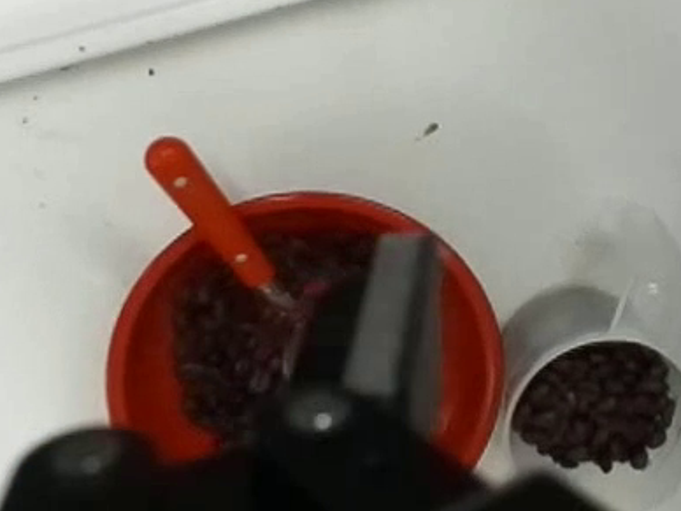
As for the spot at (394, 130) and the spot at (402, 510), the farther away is the spot at (394, 130).
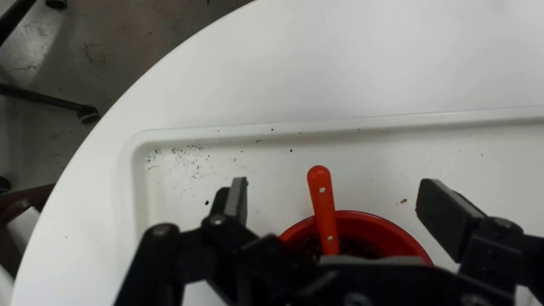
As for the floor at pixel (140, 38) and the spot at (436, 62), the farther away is the floor at pixel (140, 38).
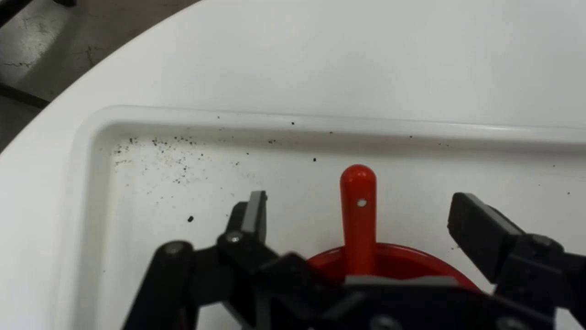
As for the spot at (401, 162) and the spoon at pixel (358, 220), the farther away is the spot at (401, 162).
